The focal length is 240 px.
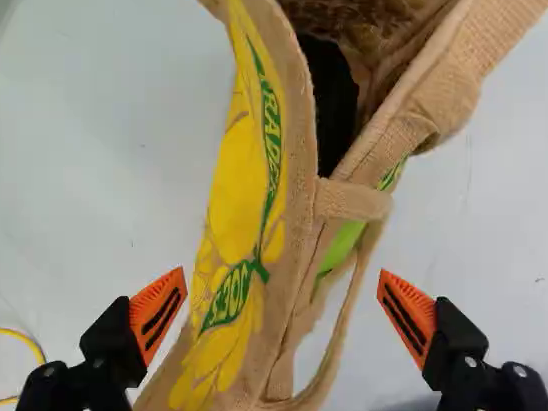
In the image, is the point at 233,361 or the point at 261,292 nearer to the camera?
the point at 261,292

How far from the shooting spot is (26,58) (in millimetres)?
399

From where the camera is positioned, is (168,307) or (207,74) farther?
(207,74)

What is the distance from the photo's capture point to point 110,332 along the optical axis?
10.8 centimetres

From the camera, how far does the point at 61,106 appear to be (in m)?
0.41

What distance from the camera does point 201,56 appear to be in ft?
1.24

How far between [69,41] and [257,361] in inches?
20.81

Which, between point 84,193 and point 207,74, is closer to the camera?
point 207,74

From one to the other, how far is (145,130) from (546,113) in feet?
2.03

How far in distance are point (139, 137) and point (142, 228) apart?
0.15m

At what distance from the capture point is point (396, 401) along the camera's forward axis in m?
0.43

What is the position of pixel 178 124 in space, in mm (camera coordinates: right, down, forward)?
(-151, -127, 394)

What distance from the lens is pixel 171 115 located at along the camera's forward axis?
39.3 cm

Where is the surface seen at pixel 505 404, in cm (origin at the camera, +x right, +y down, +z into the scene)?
(10.0, 8.6, 8.8)

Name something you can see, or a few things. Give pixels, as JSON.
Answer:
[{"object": "looped handle", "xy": [327, 368]}]

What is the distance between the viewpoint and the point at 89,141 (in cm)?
41.1

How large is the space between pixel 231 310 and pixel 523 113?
49.5 centimetres

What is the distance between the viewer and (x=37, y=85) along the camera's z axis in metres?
0.40
